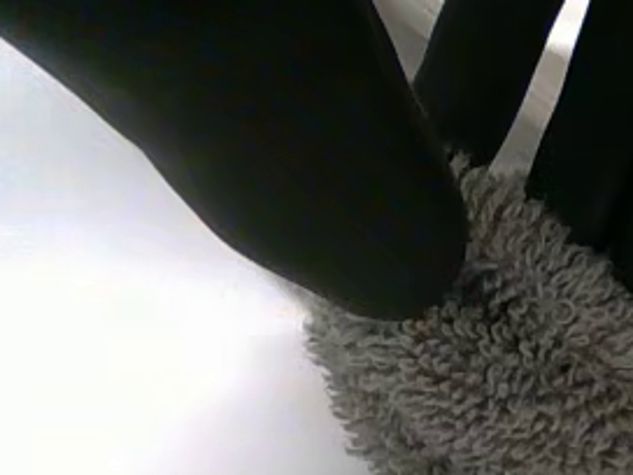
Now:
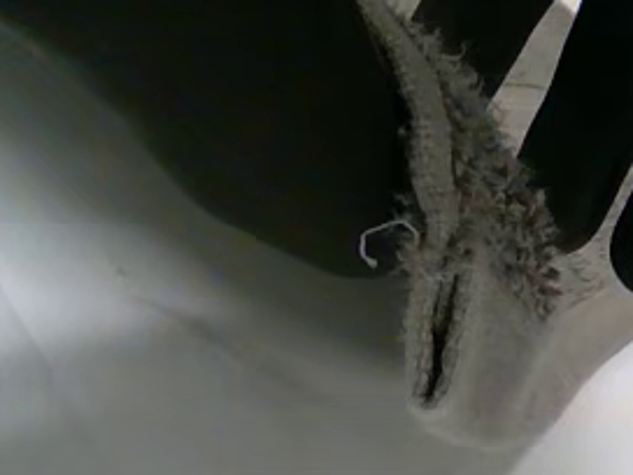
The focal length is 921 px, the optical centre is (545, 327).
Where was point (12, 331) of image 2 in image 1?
out of view
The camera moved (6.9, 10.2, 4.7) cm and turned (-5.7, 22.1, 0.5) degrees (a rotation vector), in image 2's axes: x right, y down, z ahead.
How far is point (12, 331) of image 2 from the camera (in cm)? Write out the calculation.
Match in image 1: out of view, so can't triangulate
Depth ≈ 14.5 cm
